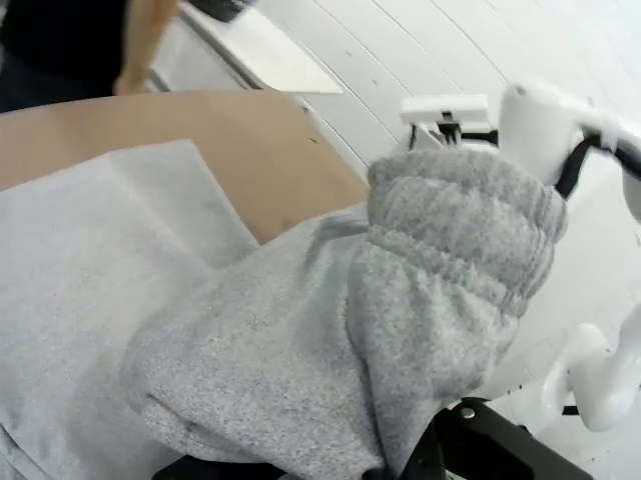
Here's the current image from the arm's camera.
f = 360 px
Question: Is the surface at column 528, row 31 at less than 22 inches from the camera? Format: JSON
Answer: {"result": false}

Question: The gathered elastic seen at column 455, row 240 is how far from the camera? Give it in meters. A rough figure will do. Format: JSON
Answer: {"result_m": 0.09}

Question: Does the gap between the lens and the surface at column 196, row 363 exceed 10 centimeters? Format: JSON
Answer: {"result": false}

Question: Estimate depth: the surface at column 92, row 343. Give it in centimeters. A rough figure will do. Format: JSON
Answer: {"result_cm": 19}

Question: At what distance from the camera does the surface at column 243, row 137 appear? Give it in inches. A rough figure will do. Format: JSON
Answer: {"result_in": 19}

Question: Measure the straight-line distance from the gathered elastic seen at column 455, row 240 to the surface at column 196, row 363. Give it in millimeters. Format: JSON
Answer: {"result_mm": 74}

